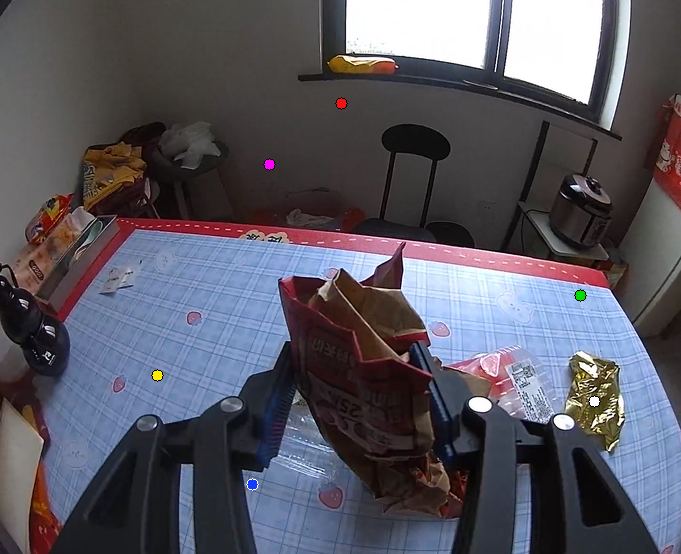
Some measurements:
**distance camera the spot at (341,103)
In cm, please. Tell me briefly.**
Estimated at 98.4 cm.

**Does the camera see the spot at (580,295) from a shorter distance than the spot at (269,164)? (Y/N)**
Y

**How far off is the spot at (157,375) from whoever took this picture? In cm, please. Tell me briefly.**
Looks like 32.7 cm.

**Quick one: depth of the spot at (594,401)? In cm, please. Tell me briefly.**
24.7 cm, roughly.

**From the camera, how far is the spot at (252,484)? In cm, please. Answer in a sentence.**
It's roughly 24.1 cm from the lens.

